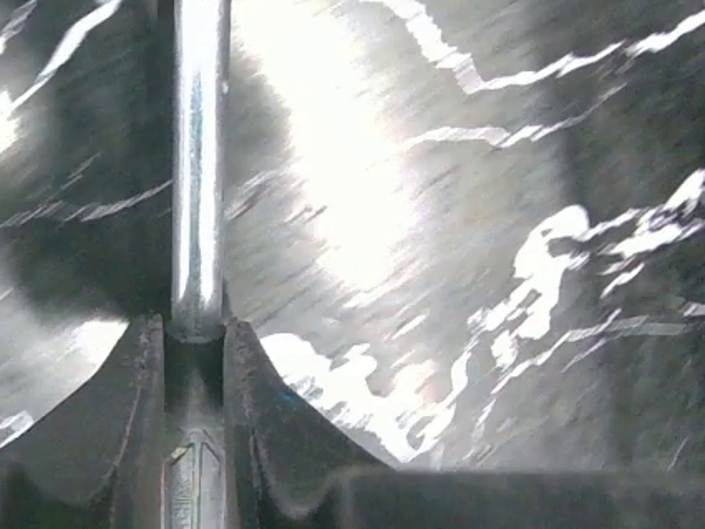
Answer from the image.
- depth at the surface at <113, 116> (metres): 0.13
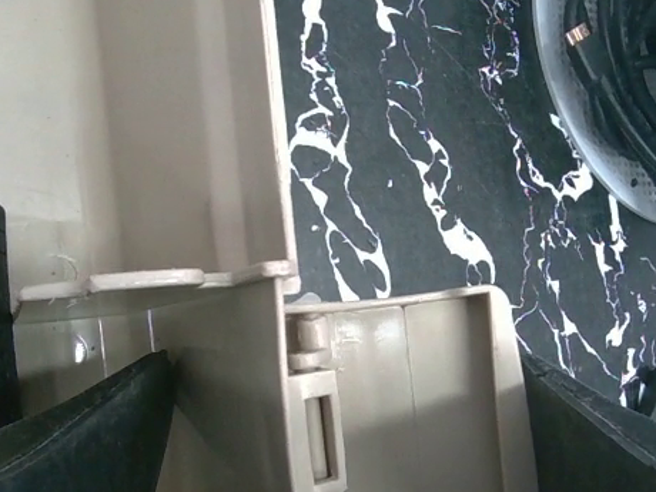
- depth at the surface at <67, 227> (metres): 0.18
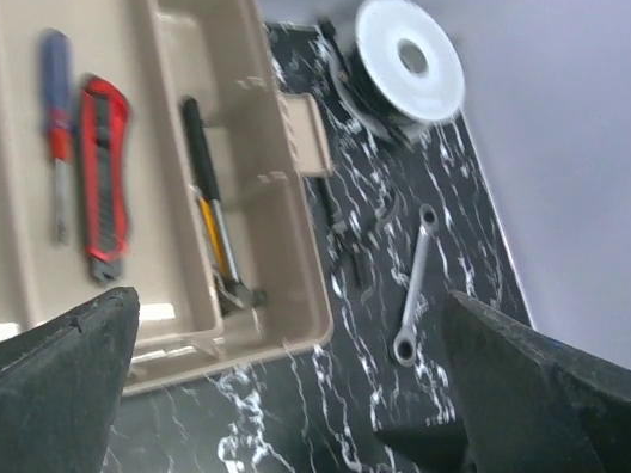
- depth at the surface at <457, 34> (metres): 0.91
